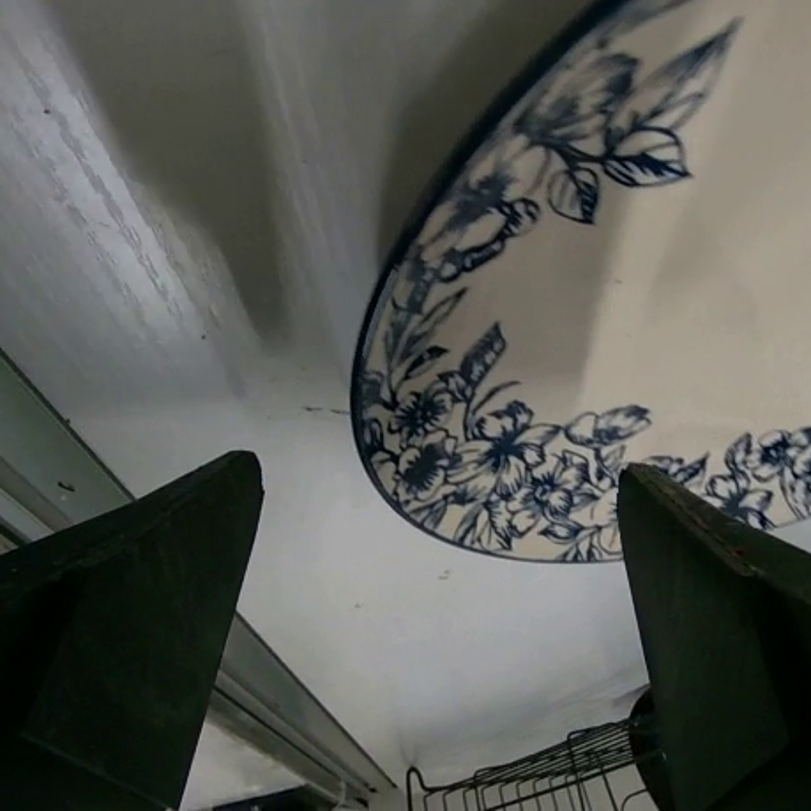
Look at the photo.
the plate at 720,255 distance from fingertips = 8 cm.
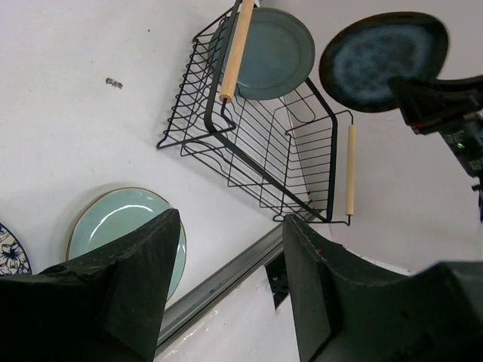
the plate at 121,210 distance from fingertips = 35 cm.
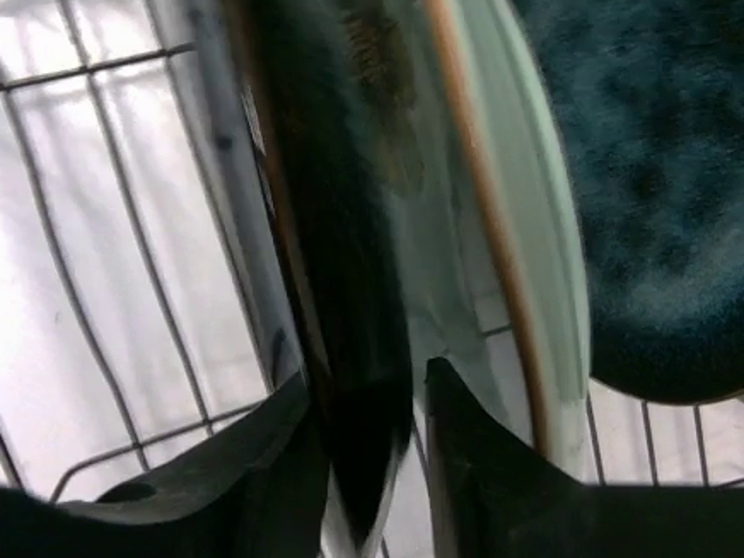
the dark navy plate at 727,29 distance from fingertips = 13 cm.
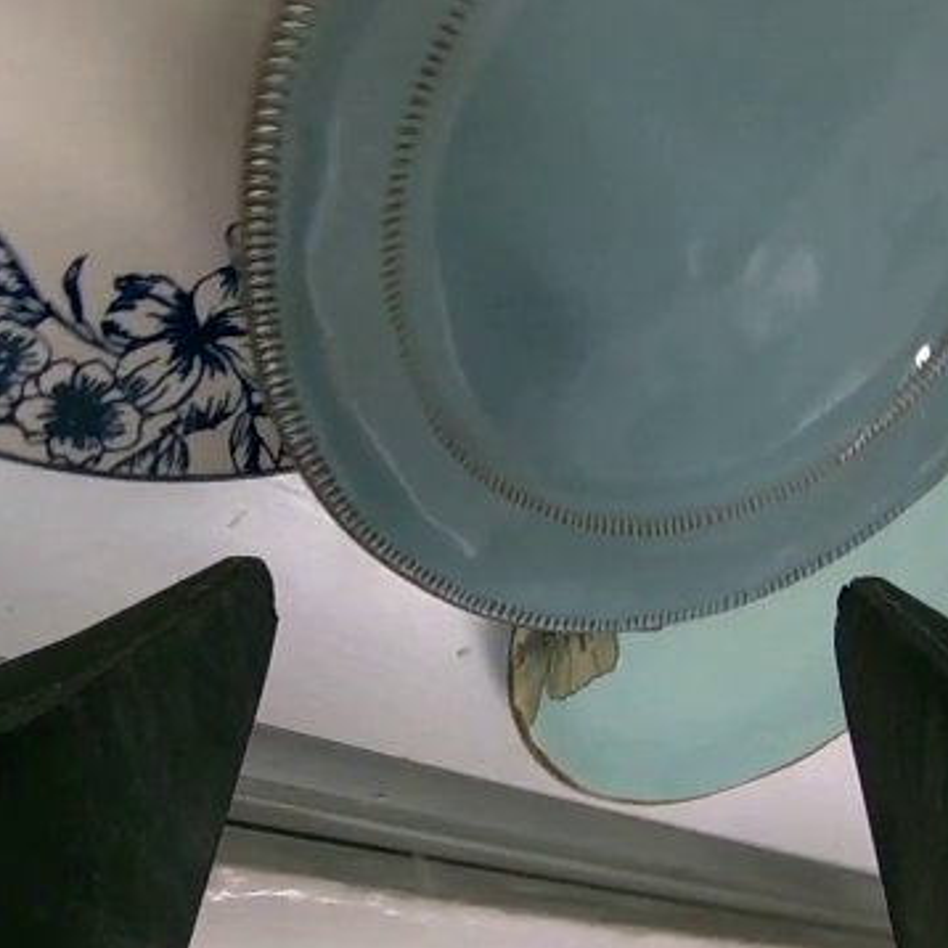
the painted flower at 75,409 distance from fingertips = 12 cm.
